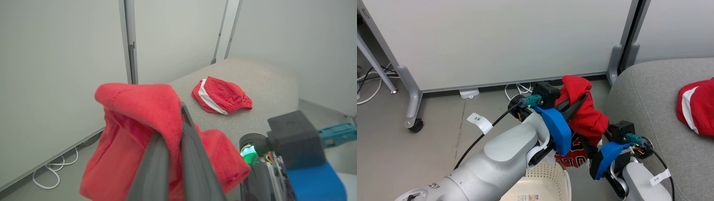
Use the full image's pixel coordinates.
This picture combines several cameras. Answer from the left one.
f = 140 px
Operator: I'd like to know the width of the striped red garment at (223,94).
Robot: 112 millimeters
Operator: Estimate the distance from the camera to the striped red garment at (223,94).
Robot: 469 millimeters
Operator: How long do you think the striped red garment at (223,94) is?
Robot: 228 millimeters
